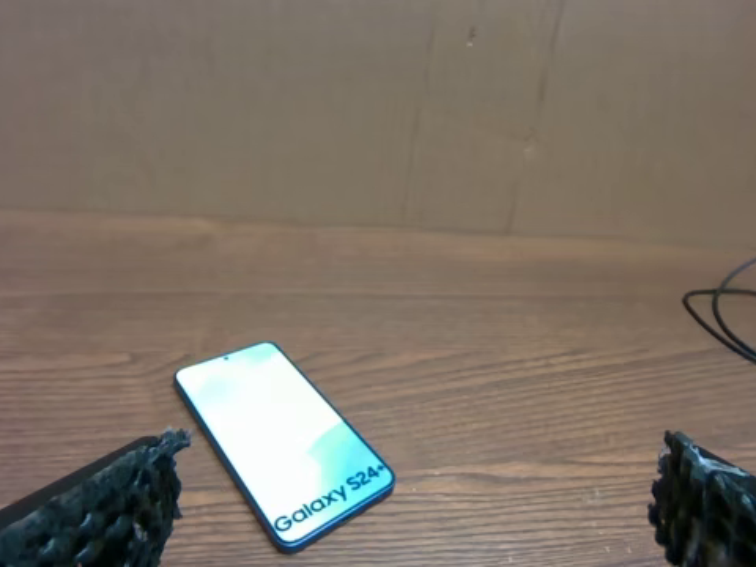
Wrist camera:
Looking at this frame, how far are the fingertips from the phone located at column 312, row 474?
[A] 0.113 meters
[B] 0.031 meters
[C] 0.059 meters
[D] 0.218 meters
[D]
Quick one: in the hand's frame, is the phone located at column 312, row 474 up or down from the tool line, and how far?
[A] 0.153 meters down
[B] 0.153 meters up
[A]
